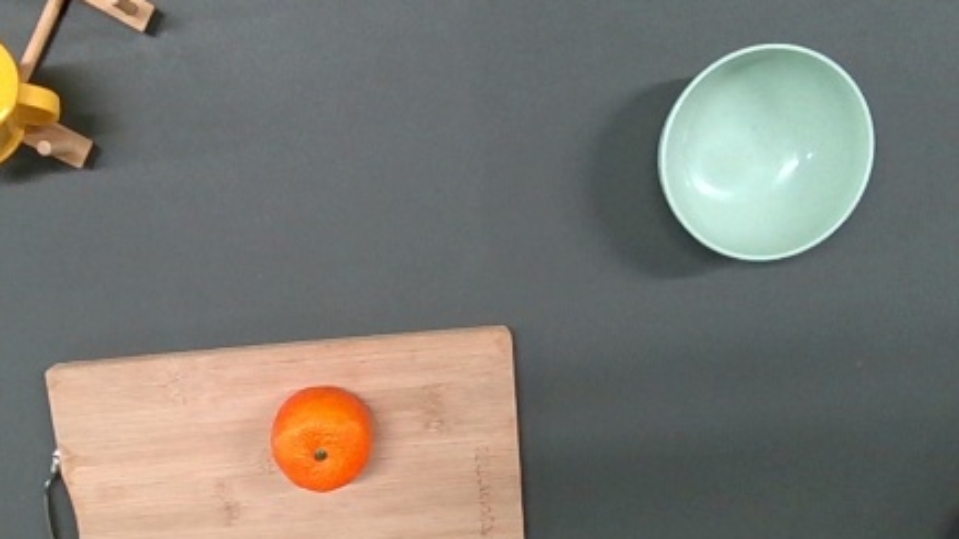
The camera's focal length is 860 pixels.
the orange width (real):
2.7 in
depth reading for the mint-green bowl:
22.7 in
the orange depth estimate:
22.1 in
